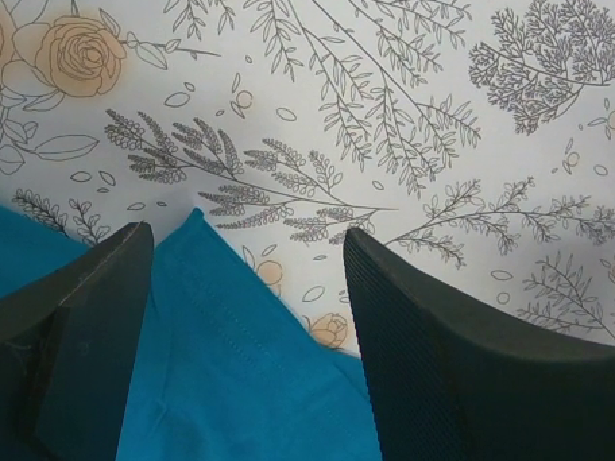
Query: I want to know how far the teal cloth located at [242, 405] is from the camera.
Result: Roughly 20 centimetres.
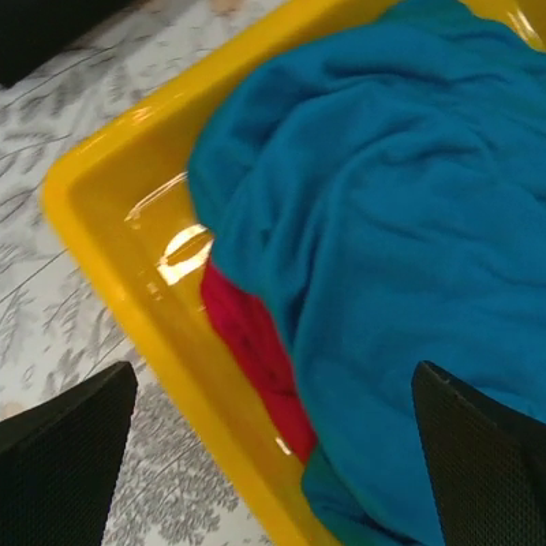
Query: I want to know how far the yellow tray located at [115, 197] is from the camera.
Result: Roughly 24 centimetres.
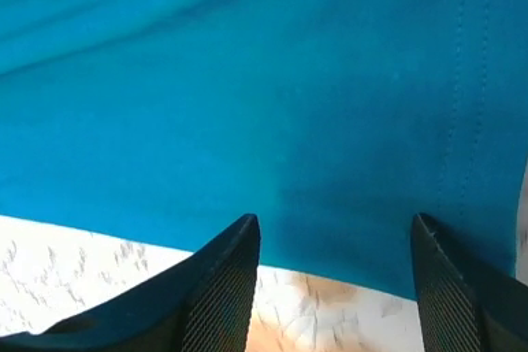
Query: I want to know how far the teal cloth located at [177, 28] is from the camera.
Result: Roughly 16 centimetres.
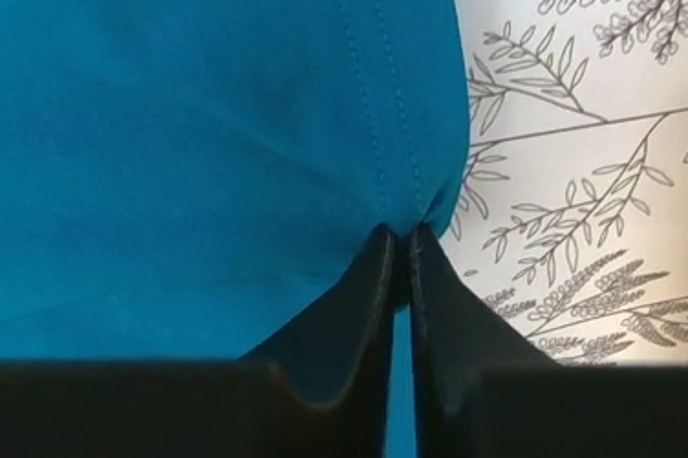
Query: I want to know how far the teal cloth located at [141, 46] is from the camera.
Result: Roughly 14 centimetres.
